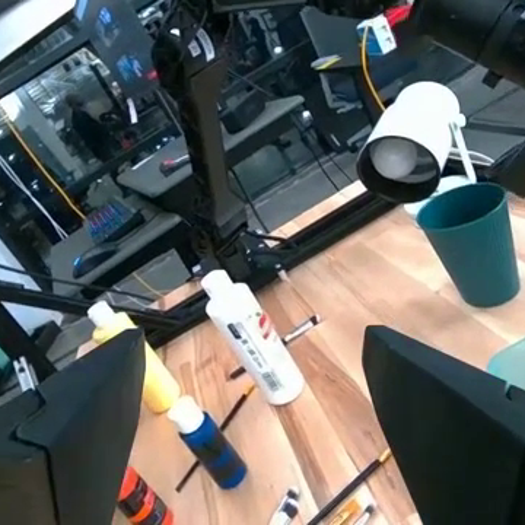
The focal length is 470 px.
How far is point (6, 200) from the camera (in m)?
3.60
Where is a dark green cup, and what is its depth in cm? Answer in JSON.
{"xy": [468, 235], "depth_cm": 42.9}
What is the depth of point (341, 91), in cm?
350.0
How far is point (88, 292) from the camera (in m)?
1.12
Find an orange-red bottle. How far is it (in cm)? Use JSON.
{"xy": [142, 505], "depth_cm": 43.4}
